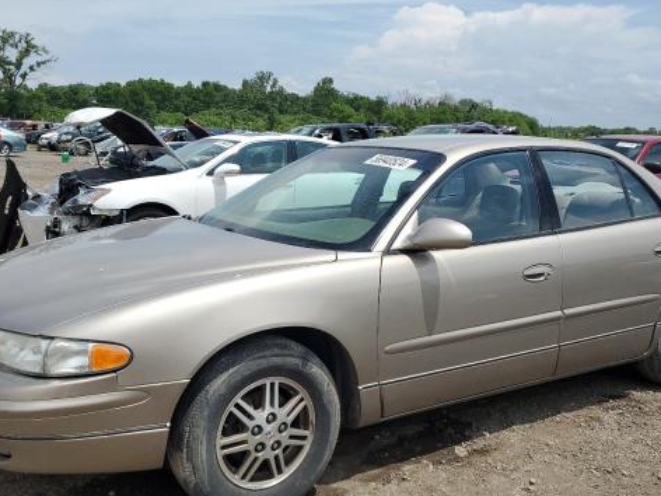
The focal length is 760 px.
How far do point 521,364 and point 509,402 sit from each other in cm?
74

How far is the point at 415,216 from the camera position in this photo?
3.67 m

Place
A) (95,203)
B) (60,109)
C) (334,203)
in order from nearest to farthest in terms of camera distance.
(334,203) → (95,203) → (60,109)

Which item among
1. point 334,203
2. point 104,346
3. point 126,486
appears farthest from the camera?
point 334,203

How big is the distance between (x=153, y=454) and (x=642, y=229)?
10.0ft

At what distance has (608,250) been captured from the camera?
425cm

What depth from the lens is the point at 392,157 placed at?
13.5 feet

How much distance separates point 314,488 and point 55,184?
6254 mm

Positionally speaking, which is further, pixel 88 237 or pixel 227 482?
pixel 88 237

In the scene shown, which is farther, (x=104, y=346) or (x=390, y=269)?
(x=390, y=269)

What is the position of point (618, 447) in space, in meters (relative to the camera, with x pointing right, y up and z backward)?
(1.50, -1.04, -4.04)

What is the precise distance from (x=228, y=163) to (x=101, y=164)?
1803 mm

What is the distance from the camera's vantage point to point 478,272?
371cm

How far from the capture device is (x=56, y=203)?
7972 millimetres

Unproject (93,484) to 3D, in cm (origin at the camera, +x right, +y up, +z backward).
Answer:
(-107, -106, -346)

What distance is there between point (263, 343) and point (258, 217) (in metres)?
1.07

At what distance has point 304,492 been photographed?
3.29m

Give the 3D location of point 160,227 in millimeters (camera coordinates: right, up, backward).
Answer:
(-930, 111, -4170)

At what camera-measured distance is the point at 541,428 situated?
4.26m

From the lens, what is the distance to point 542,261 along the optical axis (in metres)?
3.96

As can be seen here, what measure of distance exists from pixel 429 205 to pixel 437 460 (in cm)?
127

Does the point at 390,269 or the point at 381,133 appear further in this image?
the point at 381,133

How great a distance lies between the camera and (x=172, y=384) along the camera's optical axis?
2.91 m
